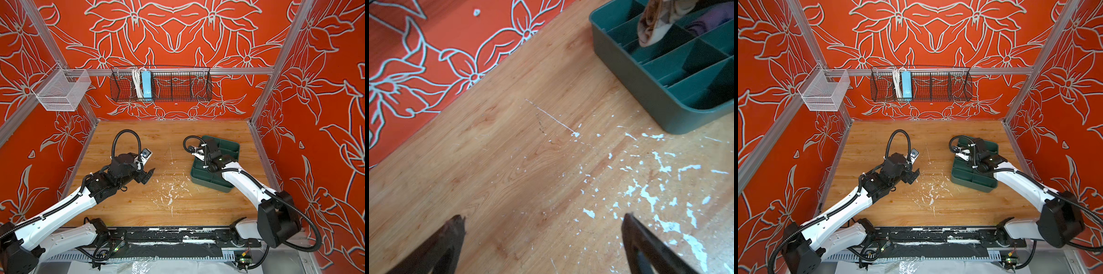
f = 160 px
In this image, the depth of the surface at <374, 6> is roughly thirty centimetres.
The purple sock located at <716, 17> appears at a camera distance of thirty-one centimetres.
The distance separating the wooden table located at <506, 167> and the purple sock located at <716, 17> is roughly forty-nine centimetres.
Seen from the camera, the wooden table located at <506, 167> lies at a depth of thirty-five centimetres.
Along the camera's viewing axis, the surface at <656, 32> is twenty-three centimetres out.
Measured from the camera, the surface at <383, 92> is thirty-nine centimetres away.
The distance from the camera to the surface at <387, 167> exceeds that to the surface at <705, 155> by seventeen centimetres.
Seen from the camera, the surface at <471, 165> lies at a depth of thirty-seven centimetres.
